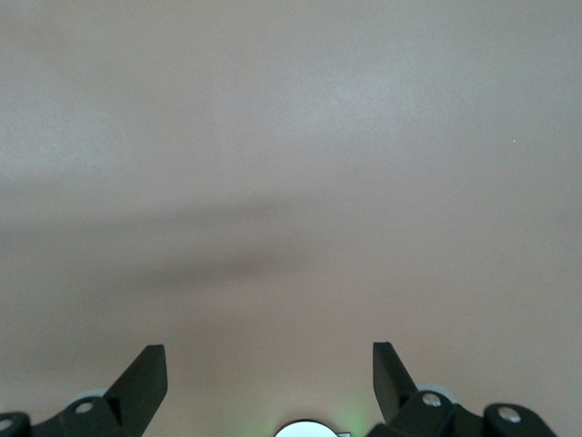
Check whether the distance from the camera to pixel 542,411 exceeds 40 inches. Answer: Nope.
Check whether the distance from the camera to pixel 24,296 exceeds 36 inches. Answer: Nope.
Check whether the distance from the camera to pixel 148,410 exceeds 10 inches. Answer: Nope.
